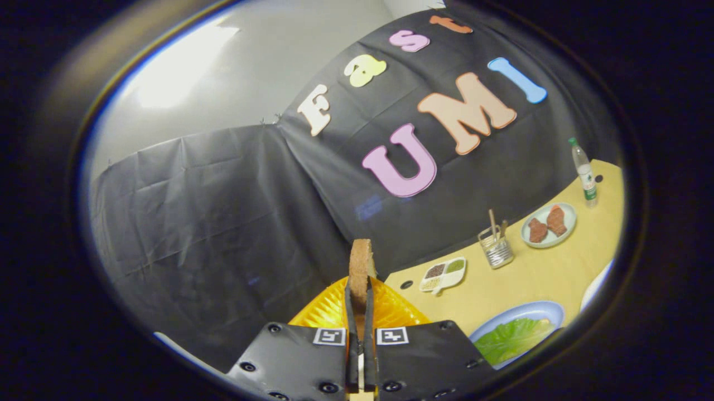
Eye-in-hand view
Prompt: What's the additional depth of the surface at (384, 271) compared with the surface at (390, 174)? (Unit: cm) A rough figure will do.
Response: 16

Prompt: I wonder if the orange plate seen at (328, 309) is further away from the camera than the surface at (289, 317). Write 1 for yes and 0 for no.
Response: 0

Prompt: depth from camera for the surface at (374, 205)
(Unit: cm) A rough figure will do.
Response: 94

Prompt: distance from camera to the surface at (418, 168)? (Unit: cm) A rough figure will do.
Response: 78

